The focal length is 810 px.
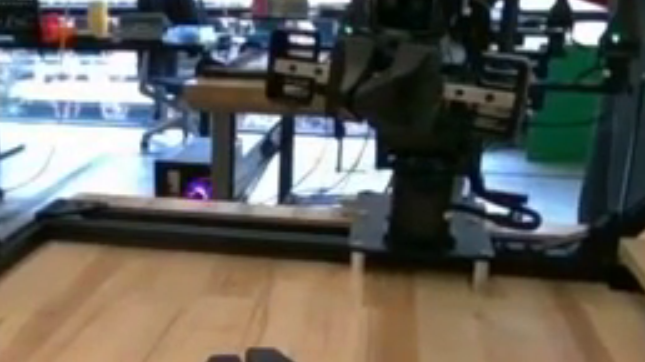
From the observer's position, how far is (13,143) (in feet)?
14.287

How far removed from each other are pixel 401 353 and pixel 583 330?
153mm

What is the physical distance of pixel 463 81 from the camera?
59.8cm

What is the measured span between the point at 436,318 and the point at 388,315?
0.036 m

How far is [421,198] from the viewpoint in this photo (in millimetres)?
757

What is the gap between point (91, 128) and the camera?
4.459 meters

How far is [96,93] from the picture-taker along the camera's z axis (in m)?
4.313

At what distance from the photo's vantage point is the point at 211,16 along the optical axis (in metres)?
3.934

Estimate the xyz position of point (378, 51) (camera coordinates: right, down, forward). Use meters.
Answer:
(0.035, -0.089, 0.587)

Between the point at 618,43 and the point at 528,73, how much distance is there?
5.253 ft

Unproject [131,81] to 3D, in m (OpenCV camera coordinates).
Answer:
(-1.027, -0.537, 4.279)

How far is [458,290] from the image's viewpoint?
0.716 m

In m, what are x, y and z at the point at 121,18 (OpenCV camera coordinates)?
(-0.970, -0.782, 3.848)

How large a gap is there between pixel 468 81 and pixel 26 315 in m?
0.370

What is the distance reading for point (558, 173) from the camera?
3.955 metres

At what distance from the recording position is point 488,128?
0.592 meters

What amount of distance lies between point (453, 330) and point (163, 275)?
0.822 ft

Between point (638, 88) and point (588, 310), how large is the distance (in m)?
1.523
